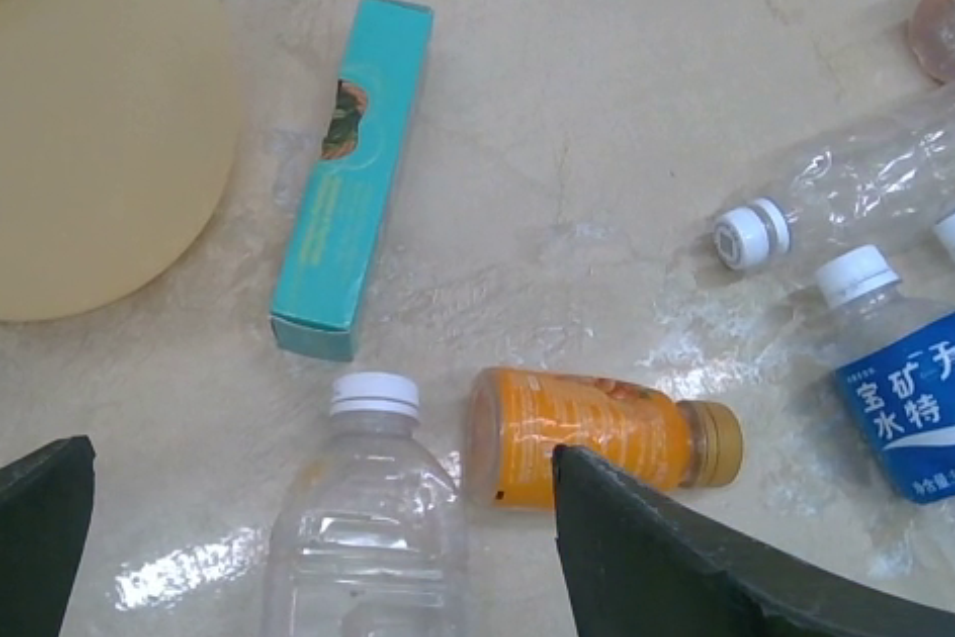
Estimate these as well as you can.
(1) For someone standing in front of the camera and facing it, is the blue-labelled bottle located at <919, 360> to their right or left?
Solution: left
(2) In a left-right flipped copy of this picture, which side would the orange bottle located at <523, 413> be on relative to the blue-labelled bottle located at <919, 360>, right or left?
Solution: right
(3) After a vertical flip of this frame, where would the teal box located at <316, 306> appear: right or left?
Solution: left
